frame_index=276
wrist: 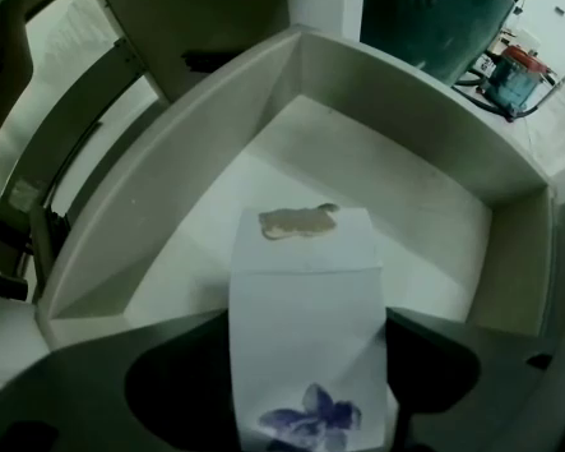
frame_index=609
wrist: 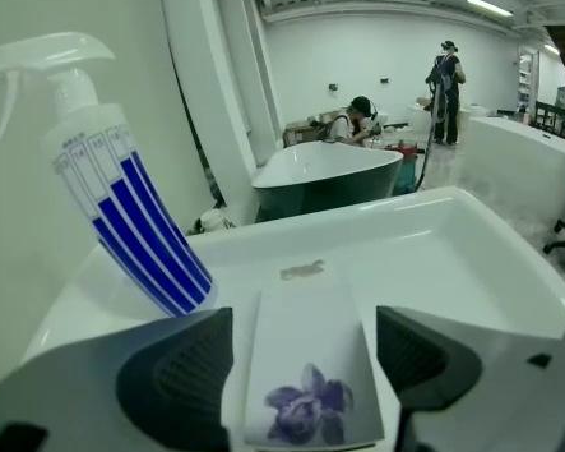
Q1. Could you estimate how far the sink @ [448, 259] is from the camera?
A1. About 13.5 centimetres.

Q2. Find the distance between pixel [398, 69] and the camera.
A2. About 260.9 centimetres.

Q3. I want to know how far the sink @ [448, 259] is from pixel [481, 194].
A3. About 215.3 centimetres.

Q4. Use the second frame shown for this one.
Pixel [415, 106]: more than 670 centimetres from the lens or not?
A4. No.

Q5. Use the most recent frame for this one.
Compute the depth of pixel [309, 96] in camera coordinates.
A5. About 309.5 centimetres.

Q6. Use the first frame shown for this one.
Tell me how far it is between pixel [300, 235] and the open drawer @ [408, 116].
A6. About 12.6 centimetres.

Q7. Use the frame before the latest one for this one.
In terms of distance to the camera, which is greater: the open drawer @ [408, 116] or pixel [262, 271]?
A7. The open drawer @ [408, 116].

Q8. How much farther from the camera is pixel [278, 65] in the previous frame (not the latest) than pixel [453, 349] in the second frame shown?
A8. 8.5 centimetres.

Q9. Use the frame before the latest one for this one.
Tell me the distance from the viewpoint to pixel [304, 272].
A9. About 9.5 centimetres.

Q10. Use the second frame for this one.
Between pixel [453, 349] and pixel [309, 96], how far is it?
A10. About 392.3 centimetres.

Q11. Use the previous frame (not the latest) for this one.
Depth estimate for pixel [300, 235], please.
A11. About 10.3 centimetres.

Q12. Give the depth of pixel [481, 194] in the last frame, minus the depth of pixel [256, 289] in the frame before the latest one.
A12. 120.0 centimetres.

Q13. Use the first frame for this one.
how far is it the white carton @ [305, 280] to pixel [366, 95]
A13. About 14.7 centimetres.

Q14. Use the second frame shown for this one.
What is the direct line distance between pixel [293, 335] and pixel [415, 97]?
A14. About 462.7 centimetres.

